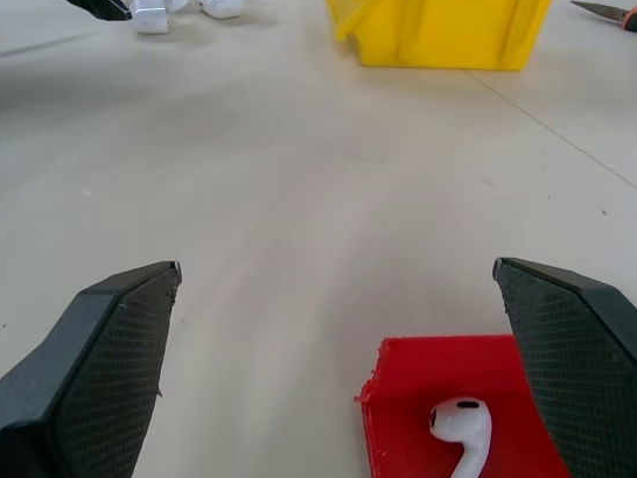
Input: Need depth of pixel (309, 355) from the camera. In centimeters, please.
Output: 17.8cm.
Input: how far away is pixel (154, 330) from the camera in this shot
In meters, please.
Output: 0.086m.
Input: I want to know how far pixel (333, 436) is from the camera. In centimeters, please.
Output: 15.4cm.
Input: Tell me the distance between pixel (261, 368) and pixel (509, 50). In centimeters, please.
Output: 35.5cm.
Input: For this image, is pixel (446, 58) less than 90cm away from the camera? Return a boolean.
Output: True
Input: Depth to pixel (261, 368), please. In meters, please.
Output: 0.173m.
